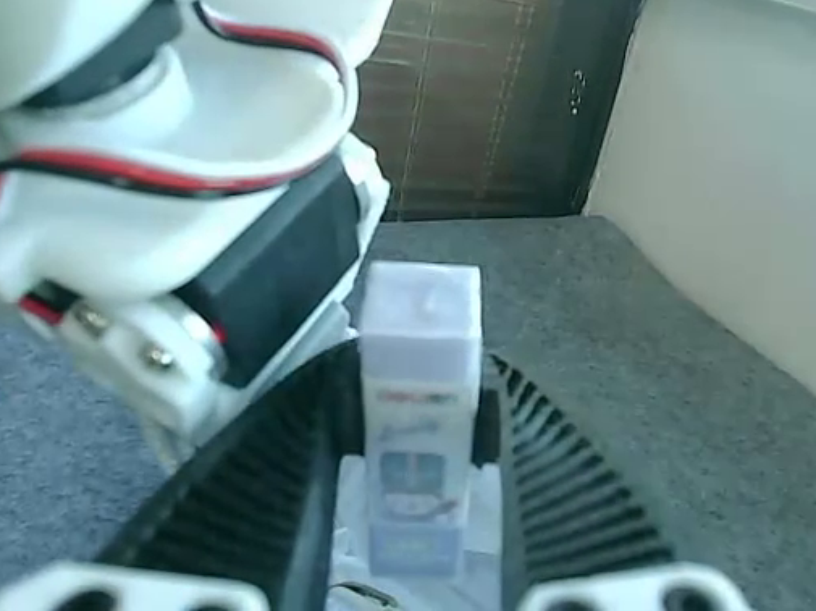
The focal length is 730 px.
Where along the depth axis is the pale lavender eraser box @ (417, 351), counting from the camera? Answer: 4.2 inches
